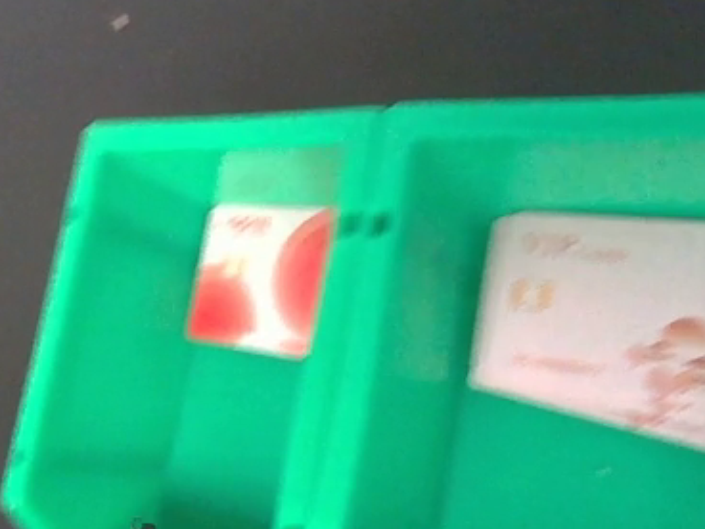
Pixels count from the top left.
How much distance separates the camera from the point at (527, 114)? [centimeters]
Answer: 20.1
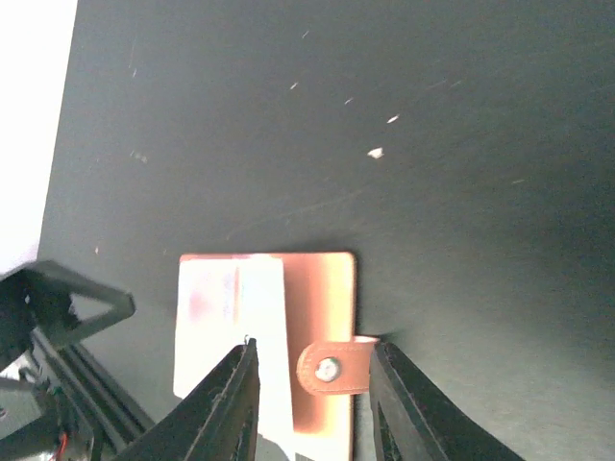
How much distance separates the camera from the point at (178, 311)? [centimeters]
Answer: 27.3
